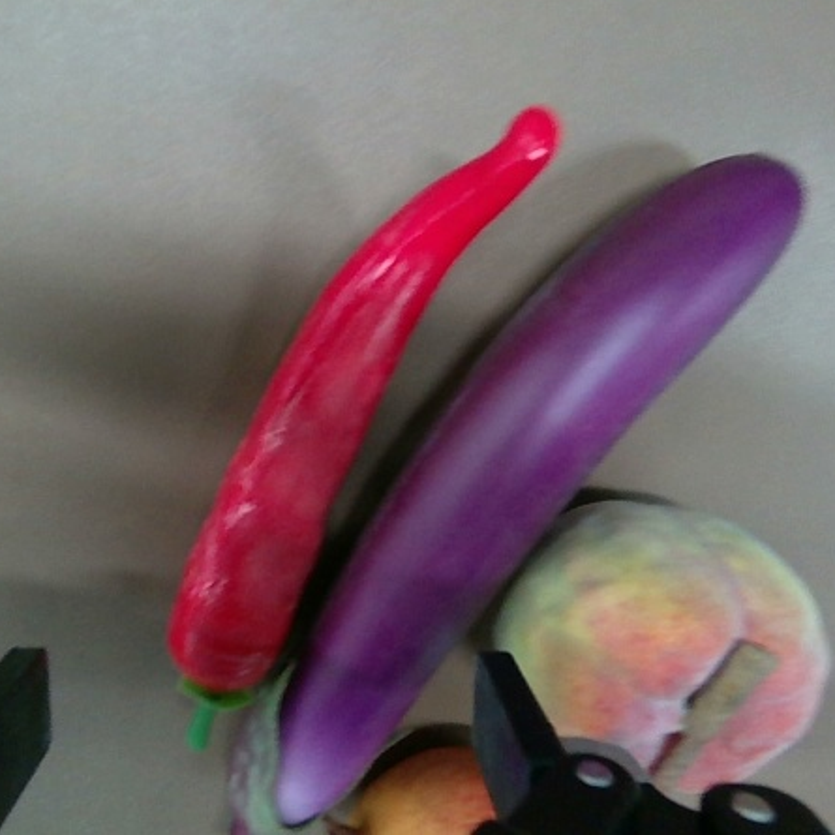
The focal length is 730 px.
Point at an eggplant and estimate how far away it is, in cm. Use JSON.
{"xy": [548, 443], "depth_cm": 16.5}
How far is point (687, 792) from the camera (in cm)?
18.3
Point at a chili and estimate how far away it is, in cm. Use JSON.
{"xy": [342, 406], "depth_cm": 17.2}
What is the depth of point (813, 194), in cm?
20.6
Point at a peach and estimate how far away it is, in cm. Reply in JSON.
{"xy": [661, 631], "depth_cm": 16.3}
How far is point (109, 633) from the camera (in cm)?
20.7
